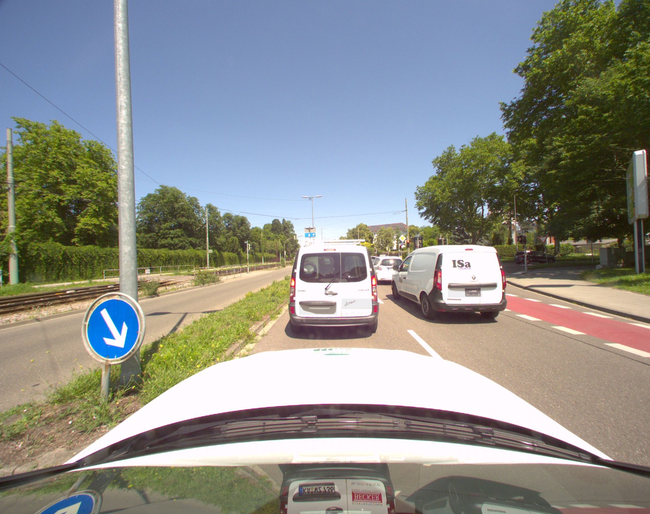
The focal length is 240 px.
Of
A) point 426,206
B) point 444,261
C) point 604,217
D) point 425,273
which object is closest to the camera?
point 444,261

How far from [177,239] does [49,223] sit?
17.3 m

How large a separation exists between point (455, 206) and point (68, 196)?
158 feet

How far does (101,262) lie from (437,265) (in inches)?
1161

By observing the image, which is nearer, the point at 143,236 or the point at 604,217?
the point at 604,217

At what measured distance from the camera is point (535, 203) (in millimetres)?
37866

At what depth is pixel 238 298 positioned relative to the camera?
9504mm

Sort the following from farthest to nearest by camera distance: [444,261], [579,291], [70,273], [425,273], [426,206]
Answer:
1. [426,206]
2. [70,273]
3. [579,291]
4. [425,273]
5. [444,261]

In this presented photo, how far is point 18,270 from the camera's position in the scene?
646 inches

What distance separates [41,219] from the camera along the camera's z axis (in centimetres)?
2052

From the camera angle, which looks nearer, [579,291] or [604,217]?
[579,291]

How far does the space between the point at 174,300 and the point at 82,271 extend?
19.1 meters

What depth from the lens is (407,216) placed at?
132ft

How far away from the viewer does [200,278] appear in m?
14.7

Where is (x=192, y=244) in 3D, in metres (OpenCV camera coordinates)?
(-24.10, -1.92, 42.80)

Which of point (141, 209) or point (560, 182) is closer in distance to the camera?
point (560, 182)

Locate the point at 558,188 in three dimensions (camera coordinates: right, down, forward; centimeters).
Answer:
(1505, -437, 1600)

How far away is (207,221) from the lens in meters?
42.7

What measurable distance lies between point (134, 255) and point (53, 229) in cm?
664

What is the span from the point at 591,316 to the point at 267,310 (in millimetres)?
7836

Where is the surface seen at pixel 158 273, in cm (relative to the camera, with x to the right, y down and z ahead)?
(-2122, 215, 3024)

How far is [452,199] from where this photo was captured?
37544mm

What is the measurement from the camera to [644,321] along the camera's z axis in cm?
544
